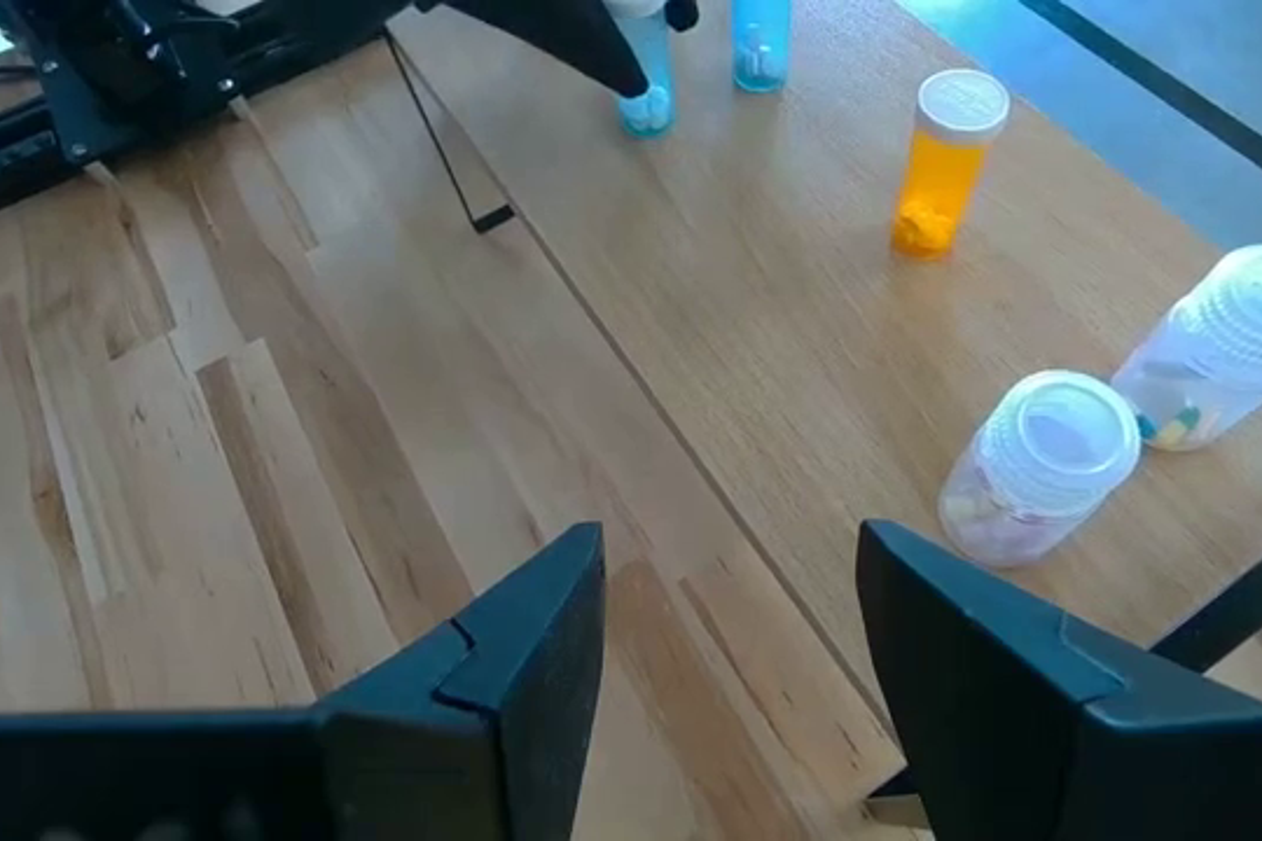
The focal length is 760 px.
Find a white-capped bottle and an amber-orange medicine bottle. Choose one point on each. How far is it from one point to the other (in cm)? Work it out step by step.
White-capped bottle: at (1260, 316), depth ≈ 19.1 cm
Amber-orange medicine bottle: at (961, 94), depth ≈ 22.3 cm
Difference in the image plane ≈ 9.5 cm
Depth difference = 22.3 - 19.1 = 3.2 cm
Total distance = √(difference in the image plane² + depth difference²) = √(9.5² + 3.2²) = 10.0 cm
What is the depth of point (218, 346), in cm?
46.1
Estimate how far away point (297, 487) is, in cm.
41.4
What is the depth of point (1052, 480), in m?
0.17
